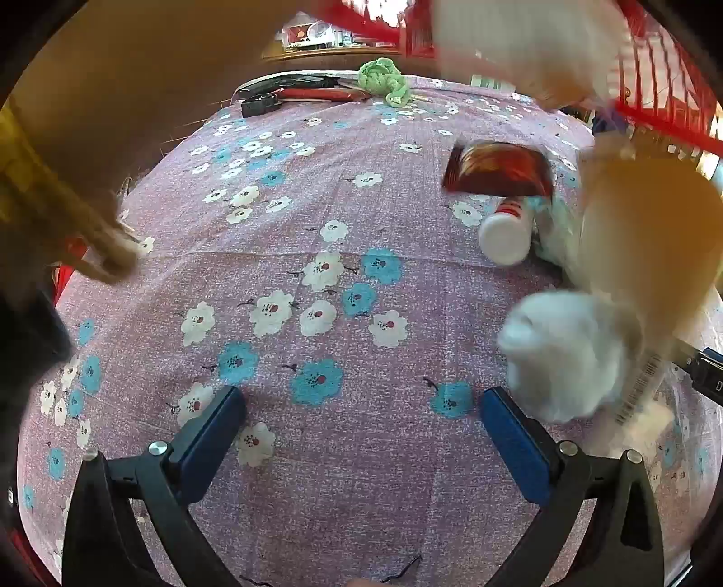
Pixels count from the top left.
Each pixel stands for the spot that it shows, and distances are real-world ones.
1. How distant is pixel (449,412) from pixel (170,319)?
0.161 meters
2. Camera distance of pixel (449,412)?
0.112 meters
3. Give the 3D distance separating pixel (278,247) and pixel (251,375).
0.084 meters
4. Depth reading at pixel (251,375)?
0.122 meters
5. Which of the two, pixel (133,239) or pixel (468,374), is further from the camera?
pixel (133,239)
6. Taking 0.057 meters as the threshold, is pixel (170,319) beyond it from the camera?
yes
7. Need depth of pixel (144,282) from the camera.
0.154 meters
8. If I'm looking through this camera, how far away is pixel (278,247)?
0.167 meters
